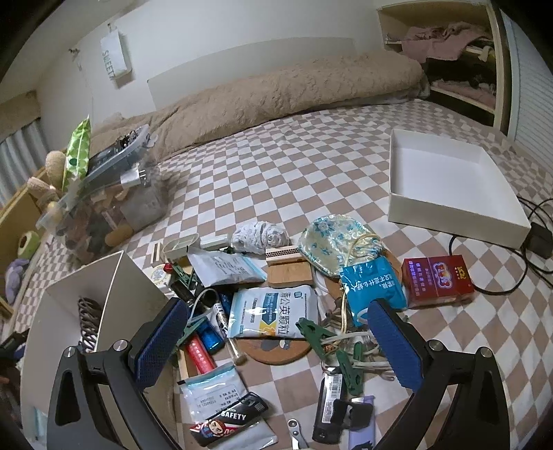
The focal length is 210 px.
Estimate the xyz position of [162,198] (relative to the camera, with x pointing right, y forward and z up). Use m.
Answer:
(-0.298, 0.488, 0.103)

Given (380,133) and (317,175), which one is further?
(380,133)

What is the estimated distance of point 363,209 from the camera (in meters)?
0.334

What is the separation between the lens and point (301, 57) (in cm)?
84.4

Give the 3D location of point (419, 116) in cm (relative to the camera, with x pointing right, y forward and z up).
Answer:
(55.7, 60.4, 47.9)

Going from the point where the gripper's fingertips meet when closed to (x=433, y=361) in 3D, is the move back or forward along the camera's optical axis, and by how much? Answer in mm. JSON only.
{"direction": "back", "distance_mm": 77}

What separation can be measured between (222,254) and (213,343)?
124 millimetres

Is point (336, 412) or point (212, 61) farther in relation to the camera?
point (212, 61)

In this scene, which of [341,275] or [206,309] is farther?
[206,309]

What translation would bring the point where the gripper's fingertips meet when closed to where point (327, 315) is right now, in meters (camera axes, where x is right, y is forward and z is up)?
(0.050, 0.081, -0.045)

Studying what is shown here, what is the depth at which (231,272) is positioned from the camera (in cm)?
25.0

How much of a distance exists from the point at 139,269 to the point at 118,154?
0.274 meters

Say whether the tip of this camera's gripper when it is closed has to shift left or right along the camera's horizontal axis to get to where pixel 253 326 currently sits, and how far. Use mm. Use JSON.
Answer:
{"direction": "left", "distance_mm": 28}

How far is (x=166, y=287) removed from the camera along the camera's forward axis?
11.43 inches

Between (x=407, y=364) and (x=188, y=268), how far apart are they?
30.6 centimetres

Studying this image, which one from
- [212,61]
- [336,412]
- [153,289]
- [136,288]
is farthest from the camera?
[212,61]

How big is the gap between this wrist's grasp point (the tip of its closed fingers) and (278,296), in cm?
11.6

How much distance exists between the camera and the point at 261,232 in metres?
0.289

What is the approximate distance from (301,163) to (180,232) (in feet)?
1.030

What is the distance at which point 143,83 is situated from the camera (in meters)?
0.746

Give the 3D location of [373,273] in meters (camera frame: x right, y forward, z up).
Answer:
(0.104, 0.215, -0.039)

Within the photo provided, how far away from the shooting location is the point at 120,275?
0.180m

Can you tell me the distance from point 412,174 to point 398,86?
2.247 ft

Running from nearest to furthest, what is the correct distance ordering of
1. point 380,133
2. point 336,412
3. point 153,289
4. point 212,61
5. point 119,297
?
1. point 336,412
2. point 119,297
3. point 153,289
4. point 380,133
5. point 212,61

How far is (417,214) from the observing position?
0.261 meters

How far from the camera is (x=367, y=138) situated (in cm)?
52.0

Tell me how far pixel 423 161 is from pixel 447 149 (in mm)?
102
